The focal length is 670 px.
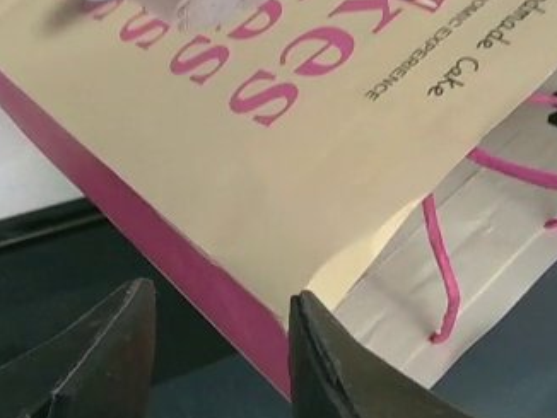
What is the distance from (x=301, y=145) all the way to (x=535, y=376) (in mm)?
632

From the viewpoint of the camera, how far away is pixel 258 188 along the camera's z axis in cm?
19.9

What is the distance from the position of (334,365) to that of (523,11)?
158 mm

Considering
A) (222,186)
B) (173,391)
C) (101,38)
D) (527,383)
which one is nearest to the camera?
(222,186)

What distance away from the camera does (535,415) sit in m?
0.758

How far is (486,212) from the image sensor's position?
309 mm

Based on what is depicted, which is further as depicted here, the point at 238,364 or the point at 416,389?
the point at 238,364

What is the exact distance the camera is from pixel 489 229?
1.002 ft

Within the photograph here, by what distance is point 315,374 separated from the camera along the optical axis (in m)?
0.095

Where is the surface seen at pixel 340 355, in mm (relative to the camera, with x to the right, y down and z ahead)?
(9, 22, 100)

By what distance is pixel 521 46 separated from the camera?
20.4 centimetres

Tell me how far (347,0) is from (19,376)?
0.607 feet

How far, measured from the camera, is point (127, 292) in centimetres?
13.2

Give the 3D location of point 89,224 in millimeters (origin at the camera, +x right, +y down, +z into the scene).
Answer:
(-124, 10, 436)

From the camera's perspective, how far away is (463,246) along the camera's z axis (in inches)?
11.91

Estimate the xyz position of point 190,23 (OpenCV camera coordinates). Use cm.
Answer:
(-3.3, -6.9, 25.1)

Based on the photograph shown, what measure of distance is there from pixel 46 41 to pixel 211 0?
7.1cm

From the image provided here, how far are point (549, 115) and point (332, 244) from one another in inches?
4.87

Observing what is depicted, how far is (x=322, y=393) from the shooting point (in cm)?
8.9

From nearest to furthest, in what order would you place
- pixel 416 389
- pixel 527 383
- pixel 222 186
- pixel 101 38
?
pixel 416 389 < pixel 222 186 < pixel 101 38 < pixel 527 383

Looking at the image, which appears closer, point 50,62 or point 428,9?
point 428,9

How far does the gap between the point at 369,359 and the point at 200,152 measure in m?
0.127

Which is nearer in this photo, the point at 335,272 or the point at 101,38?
the point at 335,272
